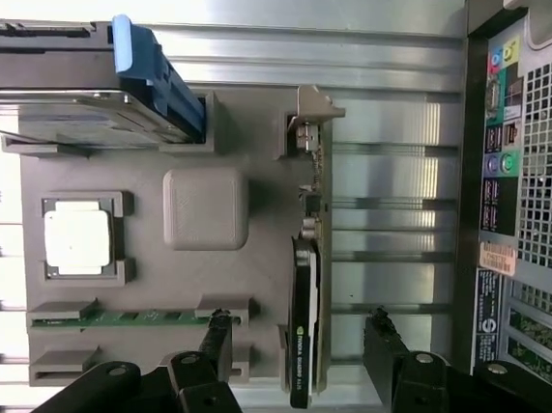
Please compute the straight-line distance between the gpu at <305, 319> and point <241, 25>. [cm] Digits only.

20.6

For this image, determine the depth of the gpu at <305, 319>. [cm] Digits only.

20.0

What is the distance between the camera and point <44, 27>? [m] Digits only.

0.119

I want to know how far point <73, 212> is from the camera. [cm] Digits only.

25.3

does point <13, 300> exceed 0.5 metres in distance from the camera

no

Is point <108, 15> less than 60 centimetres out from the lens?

yes

